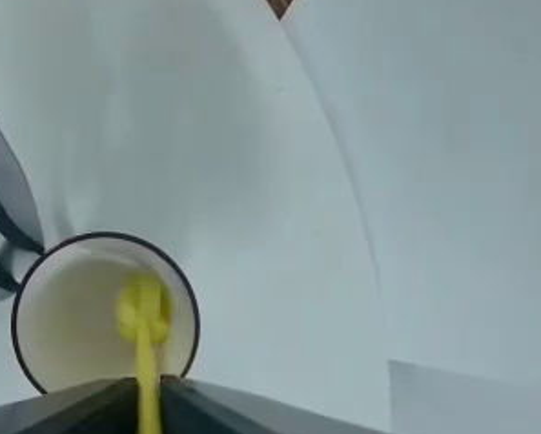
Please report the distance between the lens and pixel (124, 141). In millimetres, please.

about 197 mm

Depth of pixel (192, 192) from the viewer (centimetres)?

about 21.8 cm

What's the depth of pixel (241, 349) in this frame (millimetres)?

about 211 mm

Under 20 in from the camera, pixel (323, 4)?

yes

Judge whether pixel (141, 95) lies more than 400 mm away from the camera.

no

